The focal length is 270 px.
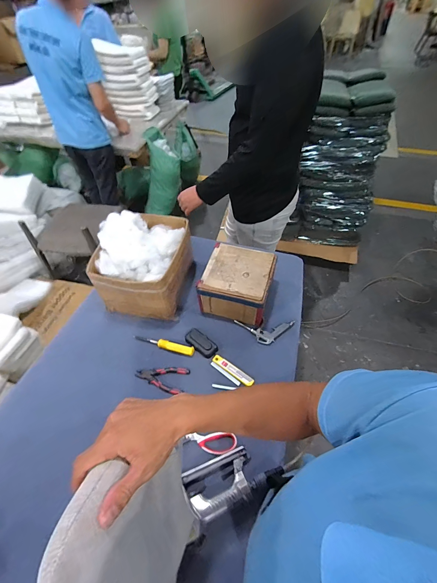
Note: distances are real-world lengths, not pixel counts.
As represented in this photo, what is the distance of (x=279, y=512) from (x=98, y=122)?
209.8 cm

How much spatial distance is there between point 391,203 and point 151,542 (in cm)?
274.3

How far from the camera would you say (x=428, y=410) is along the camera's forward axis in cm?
20.5

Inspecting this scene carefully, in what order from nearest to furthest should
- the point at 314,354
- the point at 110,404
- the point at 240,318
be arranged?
the point at 110,404
the point at 240,318
the point at 314,354

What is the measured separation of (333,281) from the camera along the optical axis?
6.499 feet

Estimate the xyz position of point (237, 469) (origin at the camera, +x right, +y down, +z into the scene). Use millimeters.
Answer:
(43, 411, 621)

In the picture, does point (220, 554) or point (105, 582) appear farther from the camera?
point (220, 554)

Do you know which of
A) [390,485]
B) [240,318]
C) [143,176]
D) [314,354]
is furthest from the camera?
[143,176]

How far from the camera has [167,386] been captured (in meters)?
0.759

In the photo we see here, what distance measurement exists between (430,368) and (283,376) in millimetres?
1336

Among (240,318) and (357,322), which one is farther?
(357,322)

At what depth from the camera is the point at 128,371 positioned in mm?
789

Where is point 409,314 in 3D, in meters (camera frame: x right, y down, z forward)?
(1.165, 0.141, 1.640)

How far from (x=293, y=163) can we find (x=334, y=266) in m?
1.199

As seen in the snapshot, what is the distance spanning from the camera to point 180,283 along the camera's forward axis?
35.51 inches

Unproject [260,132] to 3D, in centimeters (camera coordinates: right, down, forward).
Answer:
(13.8, -52.0, 87.8)

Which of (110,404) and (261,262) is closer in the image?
(110,404)

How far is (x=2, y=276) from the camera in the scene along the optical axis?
182.8 centimetres

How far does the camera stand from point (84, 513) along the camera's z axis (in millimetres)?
253

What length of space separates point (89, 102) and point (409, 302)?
7.631ft

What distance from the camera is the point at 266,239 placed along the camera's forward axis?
1207mm

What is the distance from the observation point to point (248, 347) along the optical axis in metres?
0.829

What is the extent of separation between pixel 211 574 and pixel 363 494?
20.14 inches
